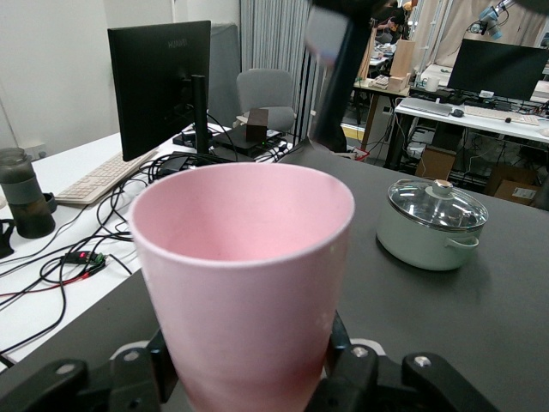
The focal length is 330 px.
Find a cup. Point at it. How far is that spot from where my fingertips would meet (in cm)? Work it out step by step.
Where the fingertips would meet: at (256, 335), depth ≈ 16.4 cm
Cup: at (241, 242), depth ≈ 14.6 cm
Forward = object depth - fingertip depth = 14.6 - 16.4 = -1.8 cm
Right of the fingertips ≈ -0.5 cm
Down from the fingertips ≈ -4.8 cm
Total distance = √(forward² + right² + down²) = √((-1.8)² + (-0.5)² + (-4.8)²) = 5.2 cm
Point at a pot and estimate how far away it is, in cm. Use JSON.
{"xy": [431, 222], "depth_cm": 73.9}
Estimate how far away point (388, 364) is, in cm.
11.3
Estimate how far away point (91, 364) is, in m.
0.55
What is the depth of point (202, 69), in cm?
113.4
